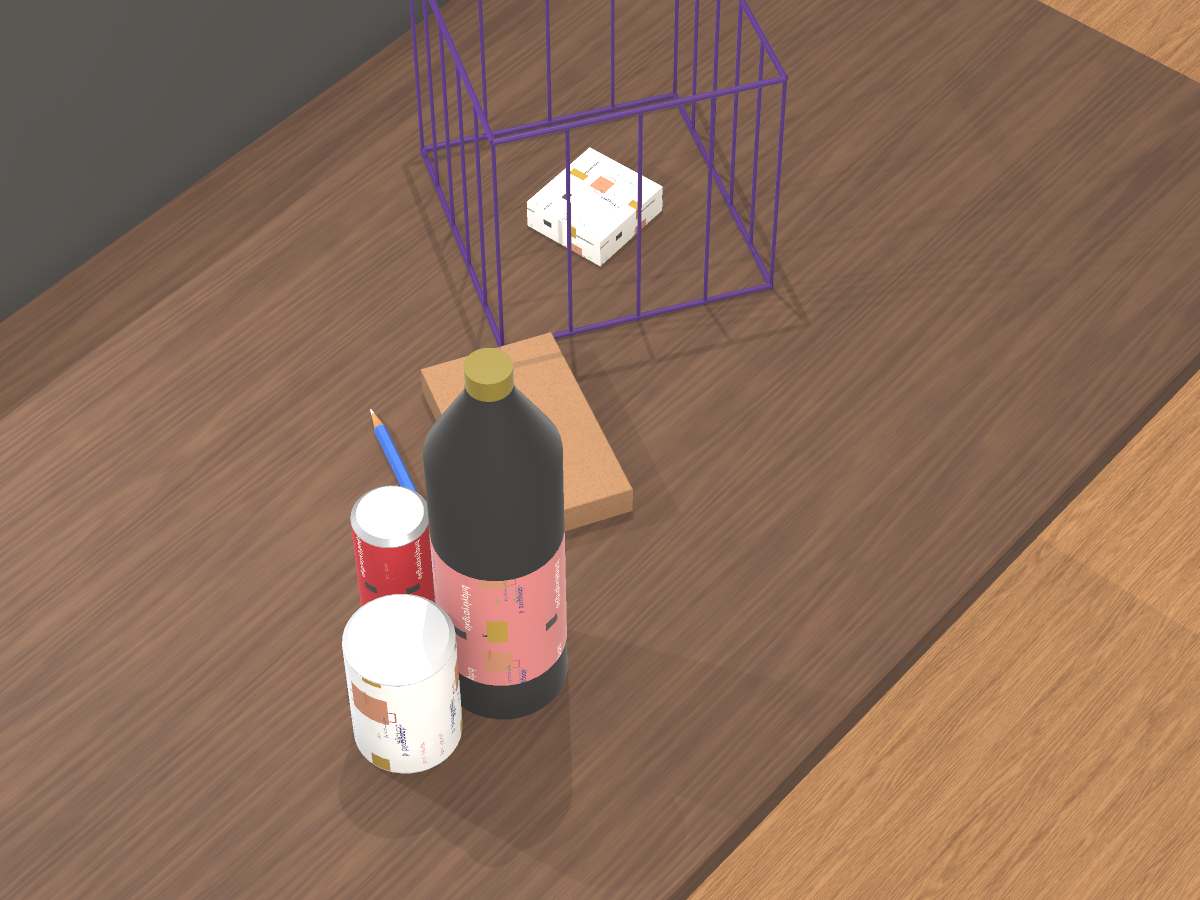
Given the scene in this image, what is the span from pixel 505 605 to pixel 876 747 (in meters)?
1.27

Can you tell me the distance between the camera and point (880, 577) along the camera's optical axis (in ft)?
6.04

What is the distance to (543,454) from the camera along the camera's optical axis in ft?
5.23

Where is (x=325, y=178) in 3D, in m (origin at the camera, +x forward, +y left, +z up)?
(2.113, 0.226, 0.223)

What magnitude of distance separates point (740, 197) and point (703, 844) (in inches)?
24.23

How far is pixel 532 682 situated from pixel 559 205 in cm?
47.1

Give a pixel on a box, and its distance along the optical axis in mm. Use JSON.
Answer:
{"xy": [594, 206], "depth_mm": 2050}

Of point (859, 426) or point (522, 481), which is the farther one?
point (859, 426)

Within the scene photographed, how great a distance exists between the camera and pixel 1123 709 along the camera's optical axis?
2892 millimetres

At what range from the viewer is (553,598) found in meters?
1.69

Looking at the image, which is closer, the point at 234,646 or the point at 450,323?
the point at 234,646

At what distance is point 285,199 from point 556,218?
229mm

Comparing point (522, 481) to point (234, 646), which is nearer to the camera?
point (522, 481)

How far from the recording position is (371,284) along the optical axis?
2033 mm

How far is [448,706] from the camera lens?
169.9 centimetres

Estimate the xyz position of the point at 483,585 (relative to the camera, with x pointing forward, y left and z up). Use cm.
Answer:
(165.0, 7.5, -8.7)

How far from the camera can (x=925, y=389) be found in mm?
1959

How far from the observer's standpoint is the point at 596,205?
2051 millimetres
